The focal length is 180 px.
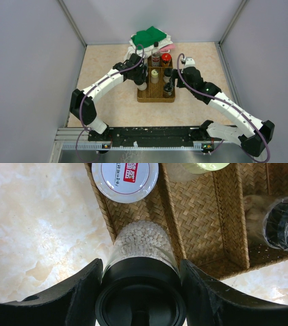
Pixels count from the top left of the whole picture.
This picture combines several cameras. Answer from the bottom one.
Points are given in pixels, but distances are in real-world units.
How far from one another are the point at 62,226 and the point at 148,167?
167mm

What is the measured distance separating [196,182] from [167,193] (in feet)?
0.254

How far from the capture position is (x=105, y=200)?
252mm

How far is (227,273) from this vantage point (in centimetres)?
26.5

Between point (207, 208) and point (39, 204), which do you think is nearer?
point (39, 204)

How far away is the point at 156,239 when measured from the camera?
0.543 feet

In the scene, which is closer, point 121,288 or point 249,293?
point 121,288

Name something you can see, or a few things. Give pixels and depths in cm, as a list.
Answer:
- pellet jar (140,237): 16.4 cm

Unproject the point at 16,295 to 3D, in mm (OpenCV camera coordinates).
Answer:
(-205, 83, 291)

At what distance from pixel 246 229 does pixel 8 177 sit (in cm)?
33.3

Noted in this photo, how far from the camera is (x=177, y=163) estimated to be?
0.194 meters

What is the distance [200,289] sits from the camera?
0.310 feet

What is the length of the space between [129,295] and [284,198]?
209mm

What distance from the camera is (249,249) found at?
306mm

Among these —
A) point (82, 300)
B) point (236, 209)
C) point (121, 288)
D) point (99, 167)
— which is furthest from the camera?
point (236, 209)

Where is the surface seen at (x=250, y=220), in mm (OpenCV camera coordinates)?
(142, -32, 243)

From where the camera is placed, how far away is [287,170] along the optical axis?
0.801 feet

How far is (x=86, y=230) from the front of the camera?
274 mm
